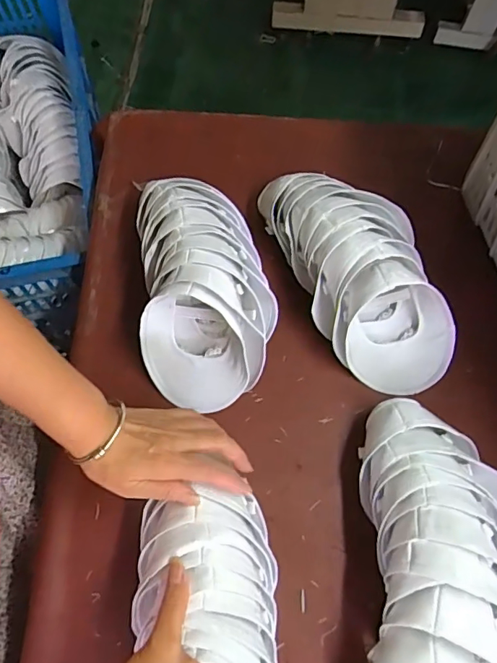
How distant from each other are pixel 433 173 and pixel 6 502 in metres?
0.710

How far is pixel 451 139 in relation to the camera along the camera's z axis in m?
0.729

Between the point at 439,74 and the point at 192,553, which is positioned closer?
the point at 192,553

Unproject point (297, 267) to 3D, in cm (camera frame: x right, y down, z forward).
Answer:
(6.4, -8.3, 64.0)

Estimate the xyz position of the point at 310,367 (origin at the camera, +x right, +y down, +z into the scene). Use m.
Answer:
(0.078, 0.045, 0.619)

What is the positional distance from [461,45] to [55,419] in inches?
74.94

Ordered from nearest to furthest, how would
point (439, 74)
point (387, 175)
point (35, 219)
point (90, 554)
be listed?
1. point (90, 554)
2. point (387, 175)
3. point (35, 219)
4. point (439, 74)

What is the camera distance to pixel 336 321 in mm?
582

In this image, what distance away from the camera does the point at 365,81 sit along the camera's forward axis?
5.659 feet

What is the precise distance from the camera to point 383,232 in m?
0.567

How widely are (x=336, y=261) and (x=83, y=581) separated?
1.455 ft

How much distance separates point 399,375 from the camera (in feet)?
1.952

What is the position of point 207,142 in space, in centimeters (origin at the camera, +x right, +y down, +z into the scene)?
(-6.3, -29.4, 76.9)

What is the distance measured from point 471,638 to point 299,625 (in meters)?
0.170

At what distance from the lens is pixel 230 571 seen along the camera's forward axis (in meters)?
0.441

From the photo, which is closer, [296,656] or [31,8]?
[296,656]

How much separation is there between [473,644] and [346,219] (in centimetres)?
43.0

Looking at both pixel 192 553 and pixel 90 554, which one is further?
pixel 90 554

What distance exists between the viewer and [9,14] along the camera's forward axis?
3.290ft

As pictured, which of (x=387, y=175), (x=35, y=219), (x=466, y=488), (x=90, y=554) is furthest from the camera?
(x=35, y=219)

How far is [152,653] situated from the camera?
39.1 cm

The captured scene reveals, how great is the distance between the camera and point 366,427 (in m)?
0.570

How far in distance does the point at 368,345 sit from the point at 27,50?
91.5 cm
